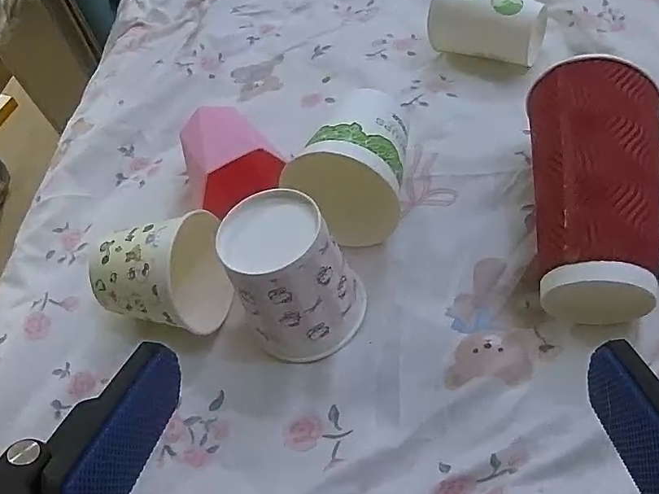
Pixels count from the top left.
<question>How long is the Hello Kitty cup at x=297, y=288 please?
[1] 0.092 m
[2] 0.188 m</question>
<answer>1</answer>
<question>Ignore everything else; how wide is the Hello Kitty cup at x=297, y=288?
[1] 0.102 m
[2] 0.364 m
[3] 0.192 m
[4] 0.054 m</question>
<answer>4</answer>
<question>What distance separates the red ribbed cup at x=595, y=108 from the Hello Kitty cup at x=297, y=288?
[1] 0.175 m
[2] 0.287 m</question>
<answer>1</answer>
